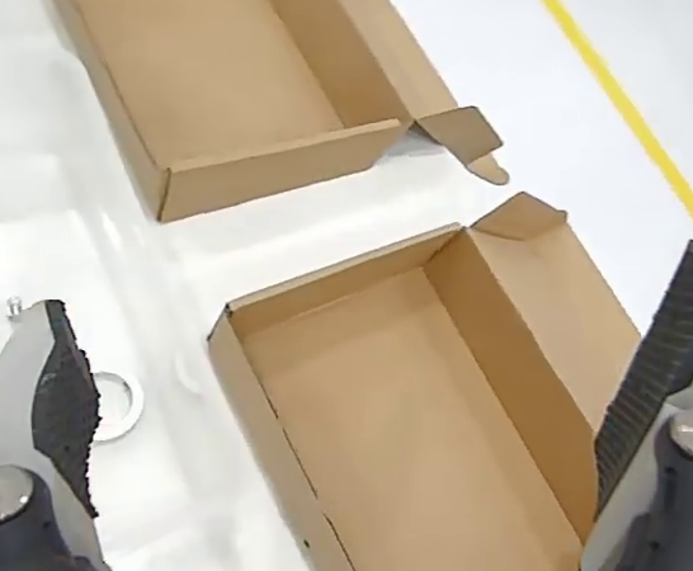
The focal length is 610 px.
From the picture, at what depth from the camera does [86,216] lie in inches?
17.87

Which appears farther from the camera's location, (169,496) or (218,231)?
(218,231)

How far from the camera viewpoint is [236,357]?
15.58 inches

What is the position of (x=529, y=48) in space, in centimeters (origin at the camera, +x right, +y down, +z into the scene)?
(59.1, -78.3, 195.7)

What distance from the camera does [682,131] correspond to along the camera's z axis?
2.091 metres

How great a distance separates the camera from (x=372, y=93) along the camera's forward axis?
55.7cm

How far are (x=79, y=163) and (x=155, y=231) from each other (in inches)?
3.02

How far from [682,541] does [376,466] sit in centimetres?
39.3

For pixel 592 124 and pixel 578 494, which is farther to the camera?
pixel 592 124

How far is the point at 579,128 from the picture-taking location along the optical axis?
1875 mm

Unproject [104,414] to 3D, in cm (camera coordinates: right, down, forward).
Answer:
(-15.8, 8.4, 40.3)

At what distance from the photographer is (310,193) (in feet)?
1.759

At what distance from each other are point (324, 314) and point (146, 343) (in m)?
0.132

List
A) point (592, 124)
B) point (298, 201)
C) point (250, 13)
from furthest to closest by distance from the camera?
point (592, 124), point (250, 13), point (298, 201)

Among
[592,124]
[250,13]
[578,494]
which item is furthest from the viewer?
[592,124]

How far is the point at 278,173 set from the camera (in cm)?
48.9

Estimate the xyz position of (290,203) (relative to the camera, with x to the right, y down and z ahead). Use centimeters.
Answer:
(-5.3, -6.8, 52.5)

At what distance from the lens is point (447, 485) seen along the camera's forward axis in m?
0.461

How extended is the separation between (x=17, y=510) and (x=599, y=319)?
630 millimetres

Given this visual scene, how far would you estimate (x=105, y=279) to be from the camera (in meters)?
0.439

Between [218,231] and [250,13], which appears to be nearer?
[218,231]

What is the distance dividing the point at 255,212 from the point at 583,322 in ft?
1.141

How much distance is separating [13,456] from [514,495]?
1.479 ft
